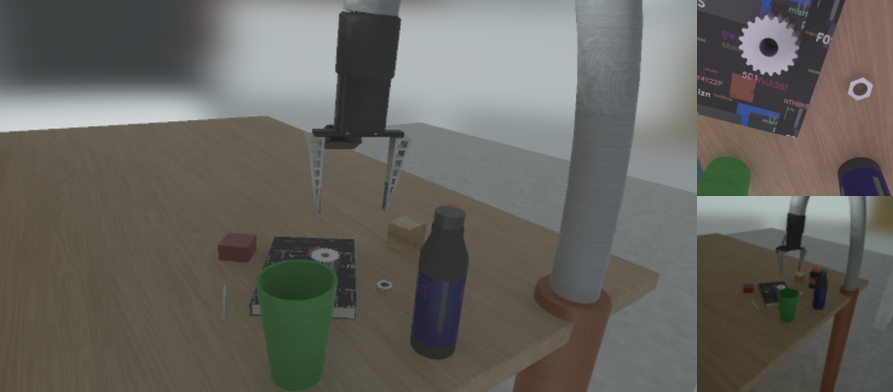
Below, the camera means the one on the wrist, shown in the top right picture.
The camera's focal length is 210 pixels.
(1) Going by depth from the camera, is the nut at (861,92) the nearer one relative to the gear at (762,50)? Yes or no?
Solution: no
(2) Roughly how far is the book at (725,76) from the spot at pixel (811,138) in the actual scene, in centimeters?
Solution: 10.7 cm
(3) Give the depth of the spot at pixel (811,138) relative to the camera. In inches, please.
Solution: 8.7 in
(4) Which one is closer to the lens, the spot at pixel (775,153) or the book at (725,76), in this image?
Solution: the book at (725,76)
